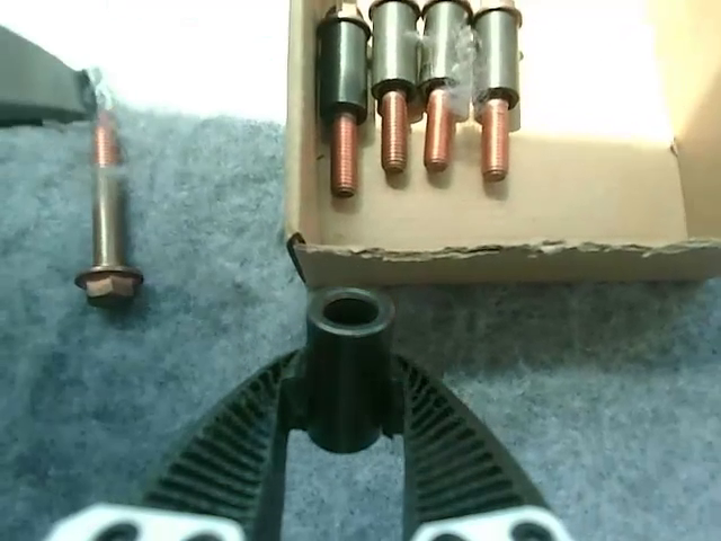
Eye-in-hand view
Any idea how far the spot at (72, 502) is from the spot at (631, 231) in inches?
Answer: 8.3 inches
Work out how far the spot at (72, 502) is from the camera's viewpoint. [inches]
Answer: 6.2 inches
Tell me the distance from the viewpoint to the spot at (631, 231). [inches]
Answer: 7.5 inches
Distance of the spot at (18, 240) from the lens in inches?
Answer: 7.0 inches
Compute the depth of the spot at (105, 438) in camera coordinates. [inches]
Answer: 6.4 inches
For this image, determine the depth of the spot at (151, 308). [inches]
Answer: 6.9 inches
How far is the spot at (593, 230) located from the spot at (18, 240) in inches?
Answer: 8.1 inches
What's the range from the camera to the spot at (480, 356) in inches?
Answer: 6.9 inches
